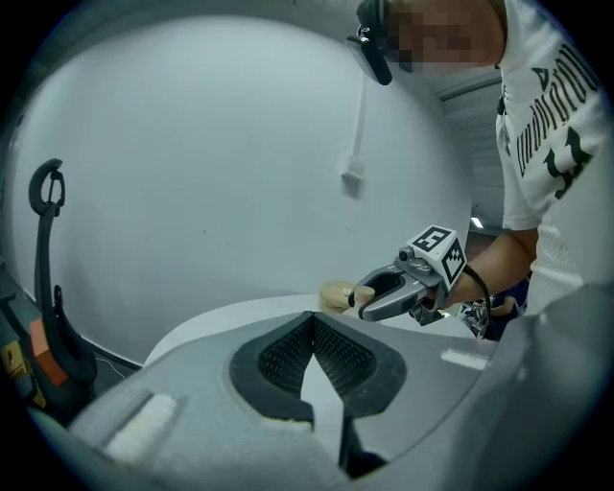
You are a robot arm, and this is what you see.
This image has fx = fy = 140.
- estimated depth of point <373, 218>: 67.7 cm
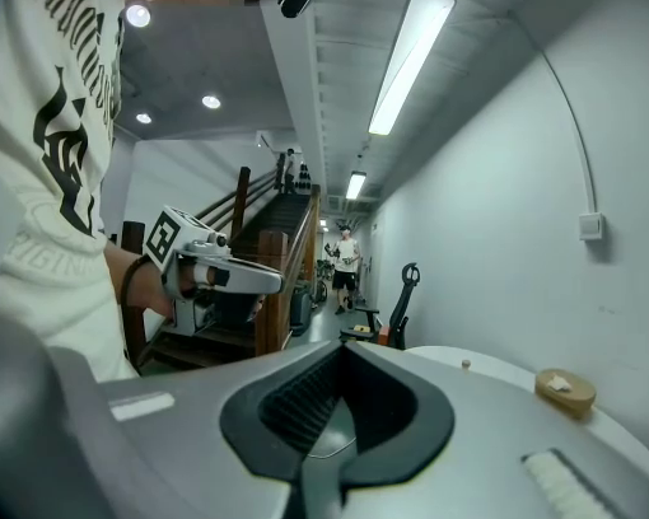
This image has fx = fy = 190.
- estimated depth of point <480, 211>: 92.6 cm
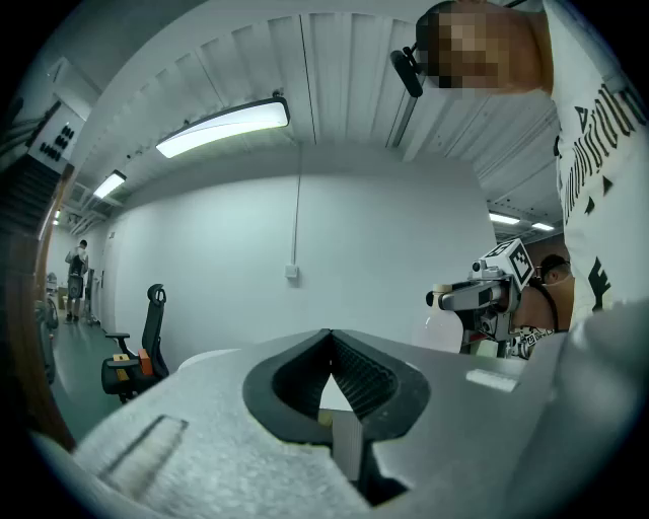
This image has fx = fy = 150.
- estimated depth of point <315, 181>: 125.1 cm
